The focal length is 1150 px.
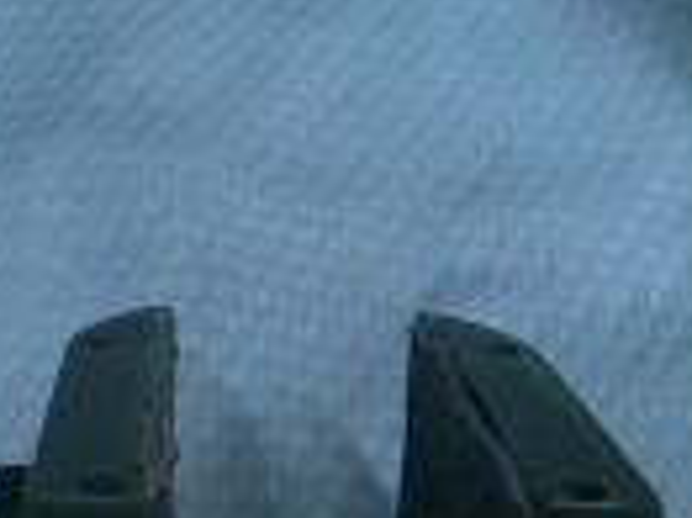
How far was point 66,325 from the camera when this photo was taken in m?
0.119

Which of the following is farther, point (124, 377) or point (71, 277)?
point (71, 277)

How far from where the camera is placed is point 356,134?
138 mm

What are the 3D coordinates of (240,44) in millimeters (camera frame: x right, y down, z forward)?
(-13, -26, 144)

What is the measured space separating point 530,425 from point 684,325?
0.054m

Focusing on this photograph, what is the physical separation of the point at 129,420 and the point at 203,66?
70mm

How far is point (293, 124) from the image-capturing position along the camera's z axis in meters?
0.138

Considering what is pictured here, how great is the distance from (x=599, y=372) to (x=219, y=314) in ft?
0.133

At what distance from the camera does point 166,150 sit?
133 mm

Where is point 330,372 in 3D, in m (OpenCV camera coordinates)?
(-0.002, 0.012, 0.120)

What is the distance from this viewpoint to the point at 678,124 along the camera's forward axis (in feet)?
0.480

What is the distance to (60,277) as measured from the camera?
12.2 centimetres

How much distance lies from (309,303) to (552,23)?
54 millimetres

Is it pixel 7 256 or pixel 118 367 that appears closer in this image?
pixel 118 367

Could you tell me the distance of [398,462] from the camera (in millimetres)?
116

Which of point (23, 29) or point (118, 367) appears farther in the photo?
point (23, 29)

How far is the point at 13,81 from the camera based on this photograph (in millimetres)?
136

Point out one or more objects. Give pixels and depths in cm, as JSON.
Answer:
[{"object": "fabric", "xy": [562, 60], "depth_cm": 15.0}]
